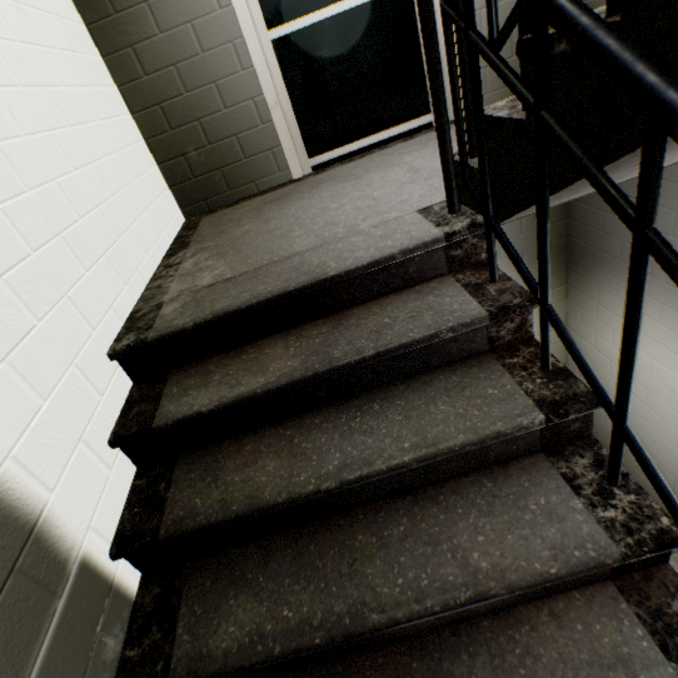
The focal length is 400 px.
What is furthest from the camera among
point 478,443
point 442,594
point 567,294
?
point 567,294

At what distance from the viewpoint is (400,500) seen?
49.7 inches

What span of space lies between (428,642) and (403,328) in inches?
35.1

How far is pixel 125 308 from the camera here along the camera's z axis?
1.74m

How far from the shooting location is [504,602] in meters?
1.11

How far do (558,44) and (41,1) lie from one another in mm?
2444

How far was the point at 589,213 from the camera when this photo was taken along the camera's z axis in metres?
3.25

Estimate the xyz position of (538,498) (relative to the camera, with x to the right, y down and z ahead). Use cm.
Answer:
(55, 44, 116)

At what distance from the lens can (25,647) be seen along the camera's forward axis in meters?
0.87

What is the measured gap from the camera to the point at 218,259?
78.5 inches

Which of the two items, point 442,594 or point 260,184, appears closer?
point 442,594

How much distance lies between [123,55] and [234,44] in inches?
27.7

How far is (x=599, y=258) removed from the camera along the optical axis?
10.9ft

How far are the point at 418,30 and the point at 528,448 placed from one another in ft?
9.52

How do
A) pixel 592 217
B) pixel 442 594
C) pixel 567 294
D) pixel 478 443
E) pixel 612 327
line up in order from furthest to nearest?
pixel 567 294 > pixel 612 327 > pixel 592 217 > pixel 478 443 > pixel 442 594

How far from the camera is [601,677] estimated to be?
3.21ft

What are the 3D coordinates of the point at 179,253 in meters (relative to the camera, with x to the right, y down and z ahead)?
(-0.95, -0.51, 2.30)

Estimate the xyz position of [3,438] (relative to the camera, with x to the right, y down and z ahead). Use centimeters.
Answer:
(-85, 25, 97)

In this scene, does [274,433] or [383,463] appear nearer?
[383,463]

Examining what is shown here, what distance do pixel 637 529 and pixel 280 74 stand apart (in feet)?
10.2

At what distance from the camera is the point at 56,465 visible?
1105 millimetres

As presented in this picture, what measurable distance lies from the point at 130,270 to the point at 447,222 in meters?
1.48

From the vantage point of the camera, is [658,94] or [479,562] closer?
[658,94]
